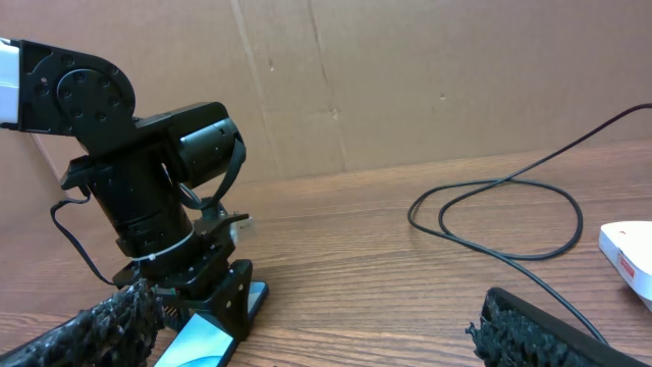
- the spot at [333, 290] vs the spot at [500, 347], which is further away
- The spot at [333, 290] is deeper.
- What depth does the camera see the spot at [155, 116] at?
- 0.284 meters, roughly.
- Which has the larger distance to the camera, the spot at [403, 104] or the spot at [90, 299]?
- The more distant is the spot at [403, 104].
- Do you think the spot at [429, 96] or the spot at [231, 259] is closer to the camera?
- The closer one is the spot at [231, 259].
